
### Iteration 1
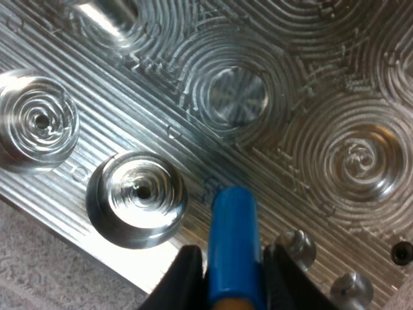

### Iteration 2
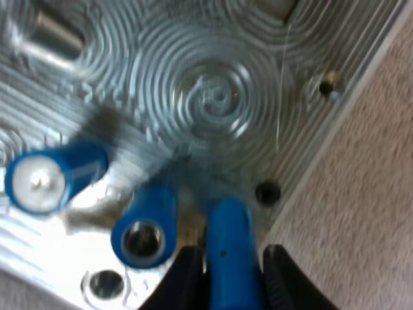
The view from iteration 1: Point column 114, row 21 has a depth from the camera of 152 mm.
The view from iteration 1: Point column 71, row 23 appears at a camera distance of 152 mm.
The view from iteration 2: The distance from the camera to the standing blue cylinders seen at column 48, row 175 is 105 mm.
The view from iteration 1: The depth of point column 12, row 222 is 224 mm.
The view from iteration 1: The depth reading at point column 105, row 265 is 166 mm.
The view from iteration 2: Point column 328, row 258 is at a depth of 226 mm.
